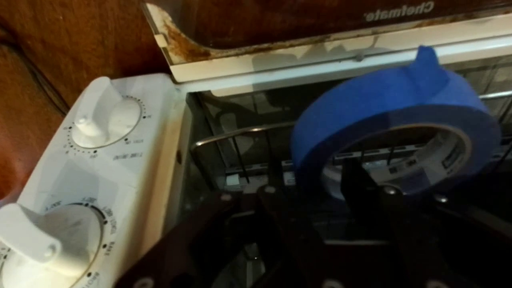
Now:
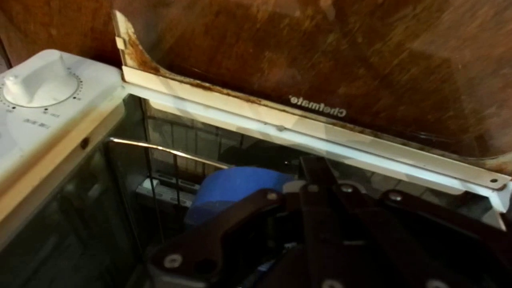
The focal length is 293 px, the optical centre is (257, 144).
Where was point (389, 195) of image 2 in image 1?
on the gripper
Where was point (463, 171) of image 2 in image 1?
out of view
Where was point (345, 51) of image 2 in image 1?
out of view
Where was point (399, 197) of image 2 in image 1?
on the gripper
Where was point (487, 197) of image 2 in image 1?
out of view
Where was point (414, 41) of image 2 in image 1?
out of view
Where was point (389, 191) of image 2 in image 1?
on the gripper
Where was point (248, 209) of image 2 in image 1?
on the gripper
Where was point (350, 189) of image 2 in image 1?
on the gripper
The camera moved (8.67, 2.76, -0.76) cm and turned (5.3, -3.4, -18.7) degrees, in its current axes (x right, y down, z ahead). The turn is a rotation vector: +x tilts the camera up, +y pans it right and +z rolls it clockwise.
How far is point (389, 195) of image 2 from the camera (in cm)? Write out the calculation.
In image 1: it moves with the camera, so can't triangulate
Depth ≈ 12.1 cm
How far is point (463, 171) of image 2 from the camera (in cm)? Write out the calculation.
In image 1: out of view, so can't triangulate
Depth ≈ 19.7 cm
